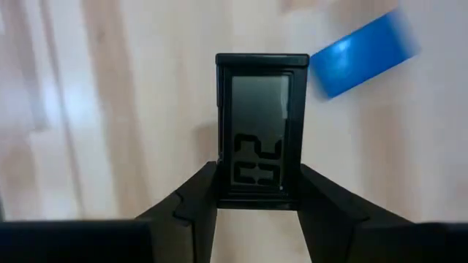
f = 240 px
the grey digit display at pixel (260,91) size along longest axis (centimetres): 4
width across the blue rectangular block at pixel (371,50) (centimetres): 3
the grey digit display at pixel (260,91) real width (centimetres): 2
